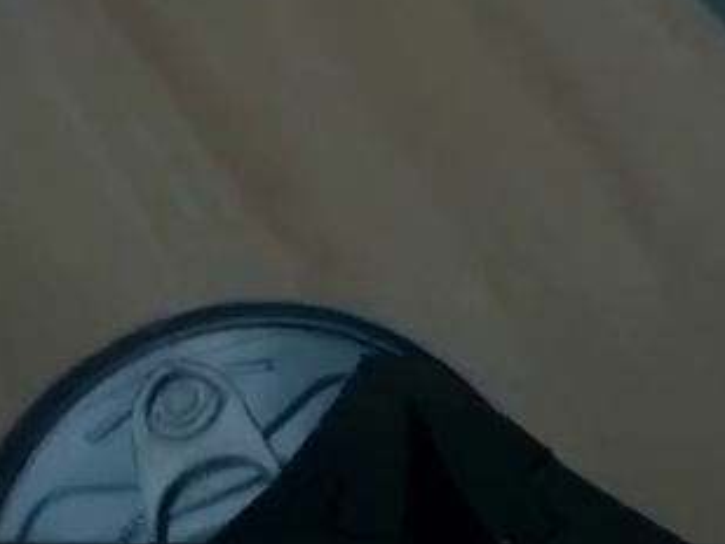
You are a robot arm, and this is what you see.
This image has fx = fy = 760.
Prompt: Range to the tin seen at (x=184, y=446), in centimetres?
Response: 12.1

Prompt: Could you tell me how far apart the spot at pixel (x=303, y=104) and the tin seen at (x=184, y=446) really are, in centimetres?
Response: 7.9

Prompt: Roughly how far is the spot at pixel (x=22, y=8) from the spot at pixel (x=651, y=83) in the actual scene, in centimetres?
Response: 14.3

